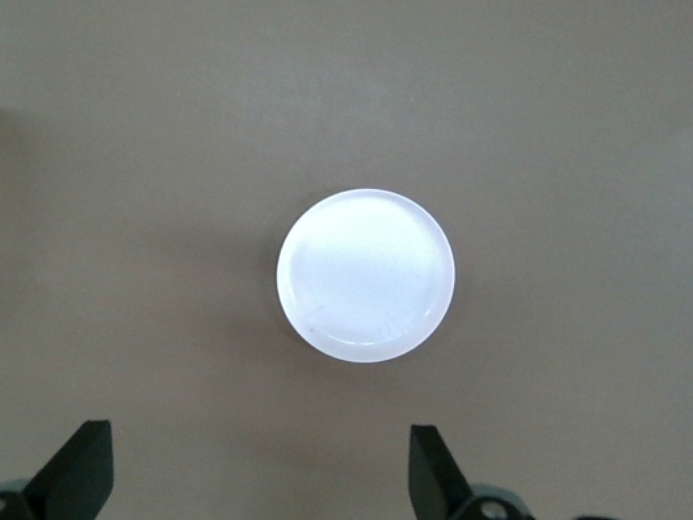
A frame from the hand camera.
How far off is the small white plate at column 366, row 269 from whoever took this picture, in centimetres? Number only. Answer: 54.6
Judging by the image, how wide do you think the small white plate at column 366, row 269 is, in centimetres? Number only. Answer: 18.6
